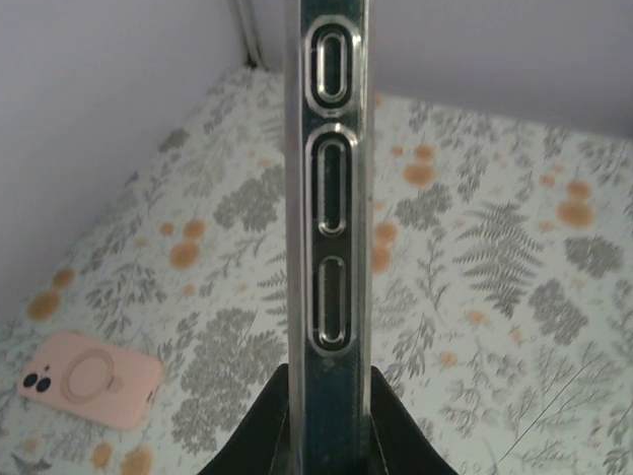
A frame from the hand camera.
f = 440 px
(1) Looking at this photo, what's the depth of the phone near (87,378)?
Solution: 465 mm.
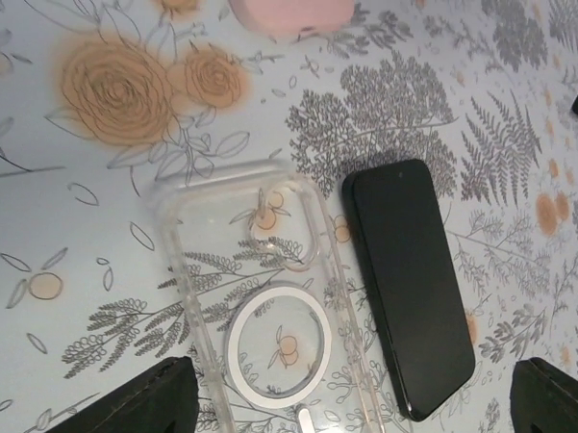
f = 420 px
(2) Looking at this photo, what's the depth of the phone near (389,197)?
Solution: 241 mm.
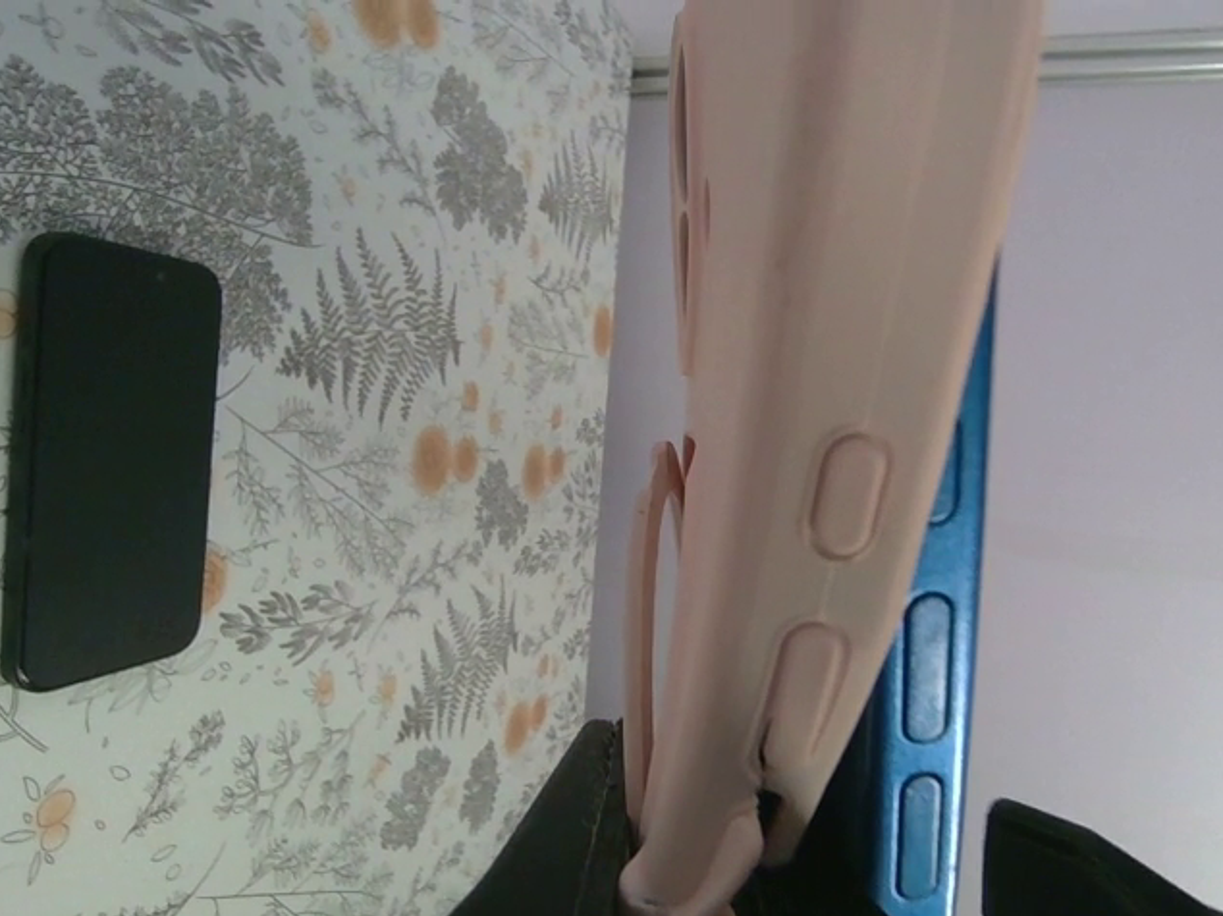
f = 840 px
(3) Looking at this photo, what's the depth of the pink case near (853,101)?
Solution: 41 mm.
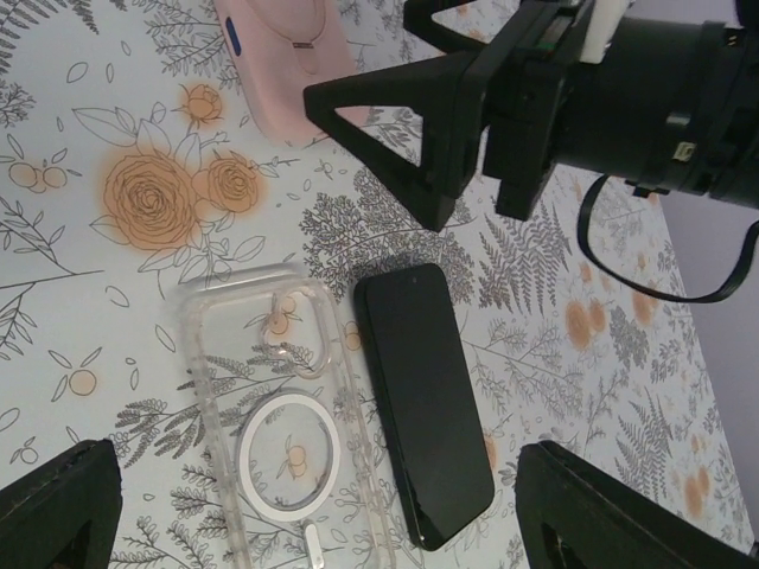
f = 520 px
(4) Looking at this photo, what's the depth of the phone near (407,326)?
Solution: 280 mm.
